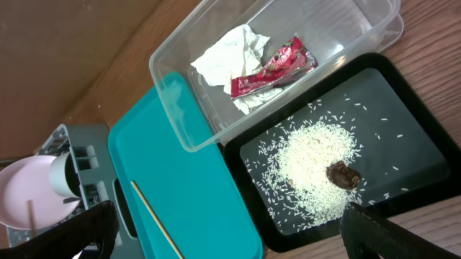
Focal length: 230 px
Query: Which way is the crinkled red wrapper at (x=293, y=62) from the hand, and how far along each of the hand's axes? Answer in m. Leave out the unit. Count right and up and forward as positive.
Result: (+0.096, +0.016, +0.289)
